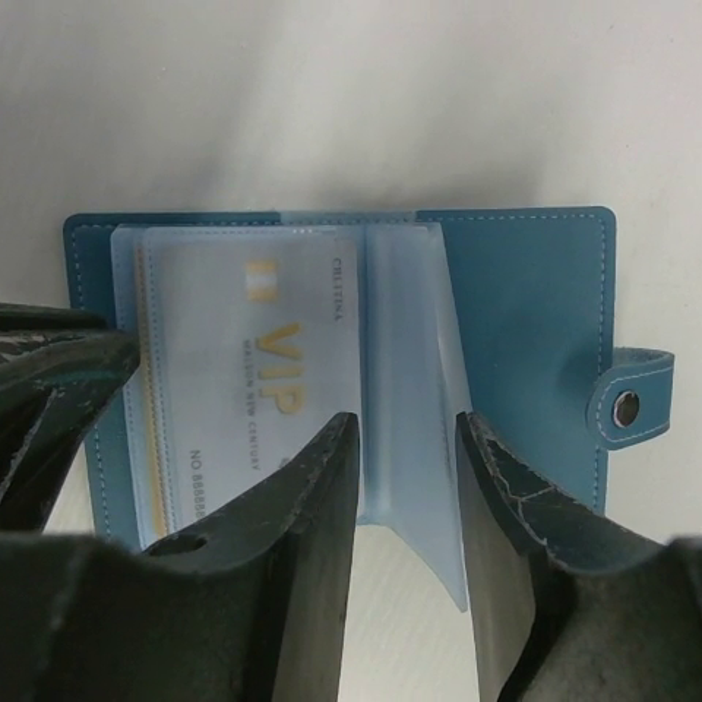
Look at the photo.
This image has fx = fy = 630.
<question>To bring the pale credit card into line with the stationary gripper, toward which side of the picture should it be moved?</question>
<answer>right</answer>
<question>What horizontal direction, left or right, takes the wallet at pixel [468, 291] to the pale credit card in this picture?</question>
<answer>left</answer>
